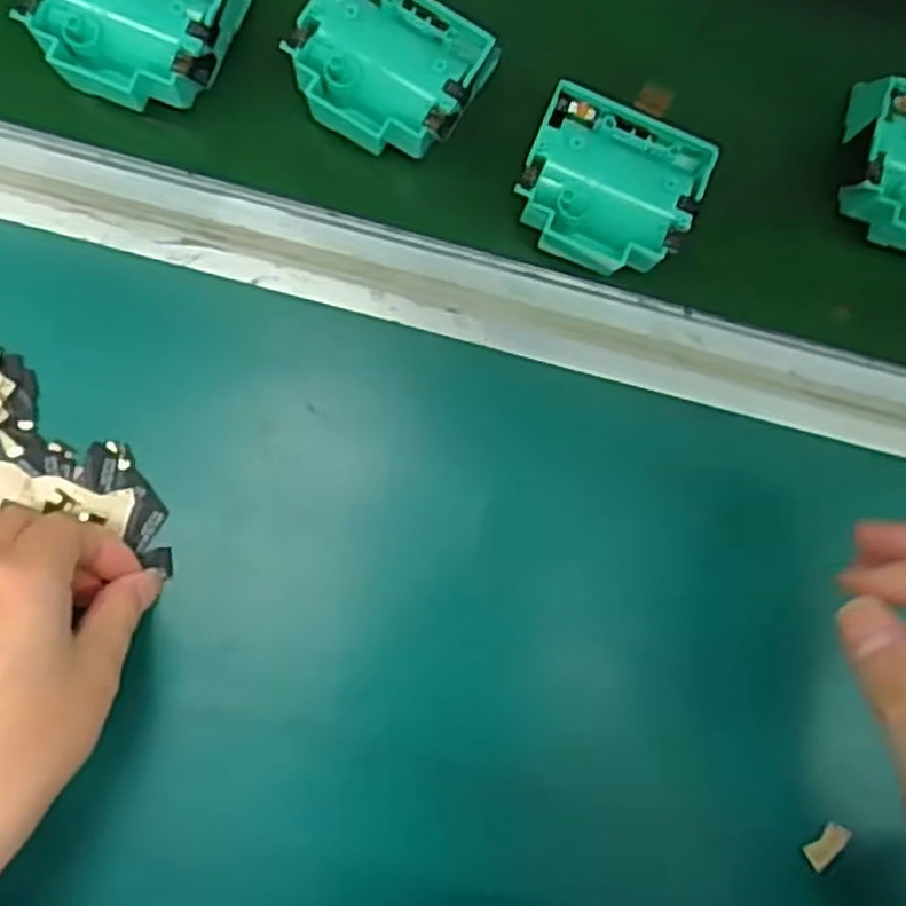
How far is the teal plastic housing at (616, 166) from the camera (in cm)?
38.5
